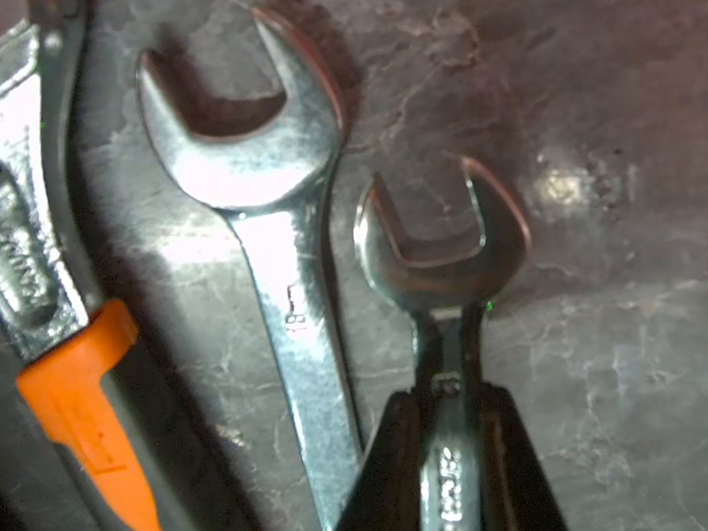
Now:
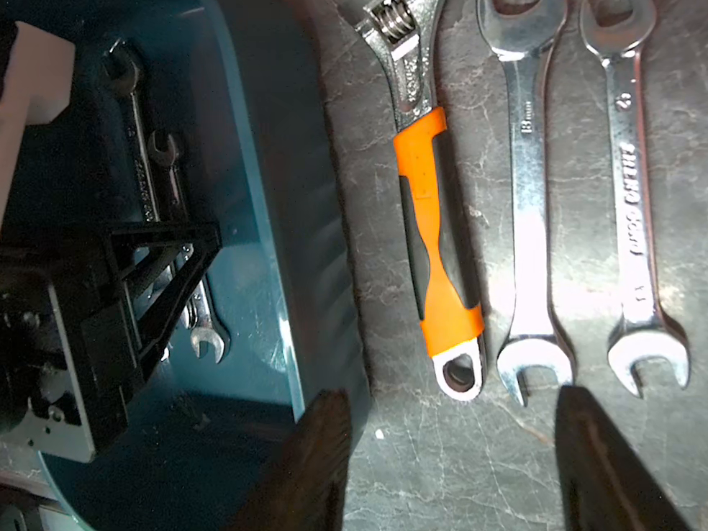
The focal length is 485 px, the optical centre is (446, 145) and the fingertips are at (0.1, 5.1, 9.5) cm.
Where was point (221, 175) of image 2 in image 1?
out of view
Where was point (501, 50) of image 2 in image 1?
[217, 201]
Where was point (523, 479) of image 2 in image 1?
out of view
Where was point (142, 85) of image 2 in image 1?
out of view
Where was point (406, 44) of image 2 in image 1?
out of view
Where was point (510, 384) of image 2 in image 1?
out of view
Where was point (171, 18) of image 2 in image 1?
out of view
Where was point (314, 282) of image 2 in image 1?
out of view
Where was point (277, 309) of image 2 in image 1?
out of view
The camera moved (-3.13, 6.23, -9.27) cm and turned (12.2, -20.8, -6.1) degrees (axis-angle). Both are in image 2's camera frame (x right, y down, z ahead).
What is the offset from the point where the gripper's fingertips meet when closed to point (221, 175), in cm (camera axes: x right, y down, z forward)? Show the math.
Same point in image 1: out of view, so can't triangulate
Depth by eye ≈ 25.3 cm
Right of the camera ≈ -11.7 cm
Down from the camera ≈ 1.4 cm
Offset = (right, down, depth) − fingertips = (-11.7, 1.4, 25.3) − (0.1, 5.1, 9.5) = (-11.8, -3.7, 15.8) cm
Would the fingertips close on that exact spot? no
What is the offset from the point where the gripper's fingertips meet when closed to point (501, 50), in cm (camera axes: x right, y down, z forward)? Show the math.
Same point in image 1: (217, 201)
Lens distortion: small
Without the rotation = (217, 201) rotated by (-12.2, 20.8, 6.1) degrees = (394, 285)
Shift in y = 285 − 50 = 235 px
Pixels from centre = 285 − 145 = 140 px
Depth = (focal length × move down − pixels from centre × move ahead) / shift = (485 × 6.23 − 140 × (-9.27)) / 235 = (3021.55 − (-1297.8)) / 235 = 4319.35 / 235 = 18.4 cm
Right of the camera ≈ 2.1 cm
Down from the camera ≈ -3.4 cm
Offset = (right, down, depth) − fingertips = (2.1, -3.4, 18.4) − (0.1, 5.1, 9.5) = (2.0, -8.5, 8.9) cm
Would the fingertips close on that exact spot? no
